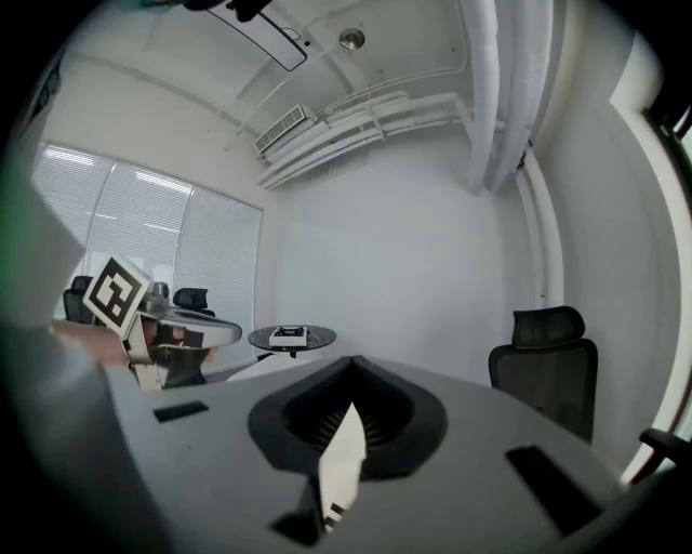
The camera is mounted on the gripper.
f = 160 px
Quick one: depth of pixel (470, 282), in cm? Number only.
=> 119.2
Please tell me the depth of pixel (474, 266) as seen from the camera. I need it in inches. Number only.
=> 46.7
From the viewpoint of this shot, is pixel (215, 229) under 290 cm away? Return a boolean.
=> true
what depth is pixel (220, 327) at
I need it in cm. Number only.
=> 16.2
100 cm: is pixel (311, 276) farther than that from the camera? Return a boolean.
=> true
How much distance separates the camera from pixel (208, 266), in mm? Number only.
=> 1728
